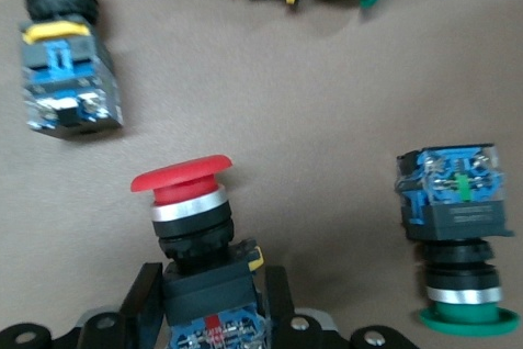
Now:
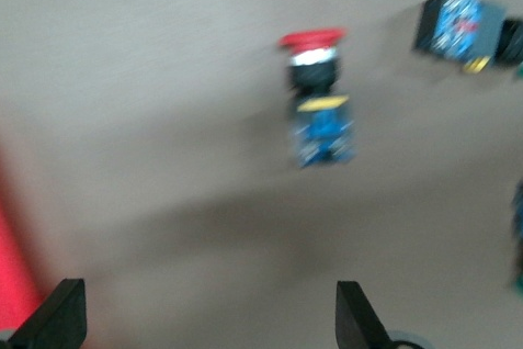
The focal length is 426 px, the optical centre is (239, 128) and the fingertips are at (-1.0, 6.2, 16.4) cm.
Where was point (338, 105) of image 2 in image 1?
[69, 35]
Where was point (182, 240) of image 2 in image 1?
out of view
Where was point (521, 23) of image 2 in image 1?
out of view
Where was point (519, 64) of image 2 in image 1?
out of view
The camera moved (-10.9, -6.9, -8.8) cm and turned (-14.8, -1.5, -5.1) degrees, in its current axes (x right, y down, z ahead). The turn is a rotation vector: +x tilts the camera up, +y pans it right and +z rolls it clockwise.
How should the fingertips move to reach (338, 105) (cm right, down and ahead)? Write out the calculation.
Same point in image 1: (69, 35)
Lens distortion: small
Without the rotation = (69, 35) rotated by (14.8, 1.5, 5.1) degrees = (80, -105)
Shift in x = 80 - 338 = -258 px
Pixels from centre = 80 - 239 = -159 px
Depth = (focal length * move right - pixels from centre * move ahead) / shift = (426 * (-10.9) - (-159) * (-8.8)) / (-258) = (-4643.4 - 1399.2) / (-258) = -6042.6 / (-258) = 23.4 cm
Right of the camera = (x - centre x) * depth / focal length = (338 - 239) * 23.4 / 426 = 5.4 cm
Down from the camera = (y - centre y) * depth / focal length = (105 - 128) * 23.4 / 426 = -1.3 cm
From the fingertips = (right, down, depth) - fingertips = (5.4, -1.3, 23.4) - (-1.0, 6.2, 16.4) = (6.4, -7.5, 7.0) cm
Would the fingertips close on that exact spot? no
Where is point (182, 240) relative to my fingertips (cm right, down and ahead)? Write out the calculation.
Same point in image 1: out of view, so can't triangulate
Estimated depth: about 28.0 cm
Right of the camera = (x - centre x) * depth / focal length = (182 - 239) * 28.0 / 426 = -3.7 cm
Down from the camera = (y - centre y) * depth / focal length = (240 - 128) * 28.0 / 426 = 7.4 cm
From the fingertips = (right, down, depth) - fingertips = (-3.7, 7.4, 28.0) - (-1.0, 6.2, 16.4) = (-2.7, 1.2, 11.6) cm
Would the fingertips close on that exact spot? no
